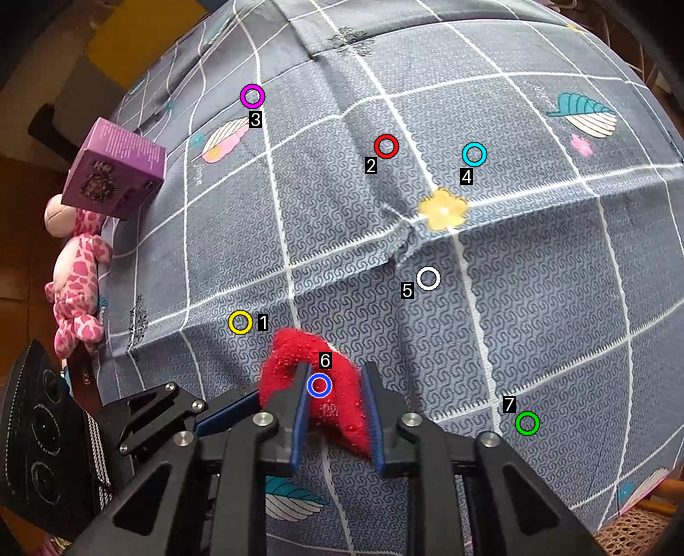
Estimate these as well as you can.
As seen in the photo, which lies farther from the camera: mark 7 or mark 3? mark 3
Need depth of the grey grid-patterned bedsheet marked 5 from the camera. 0.127 m
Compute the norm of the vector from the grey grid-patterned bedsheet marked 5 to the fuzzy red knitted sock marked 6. 0.075 m
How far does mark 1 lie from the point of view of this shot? 0.174 m
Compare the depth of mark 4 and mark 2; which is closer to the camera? mark 4
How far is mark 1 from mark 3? 0.230 m
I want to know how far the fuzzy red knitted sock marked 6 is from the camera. 0.115 m
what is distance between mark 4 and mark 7 0.158 m
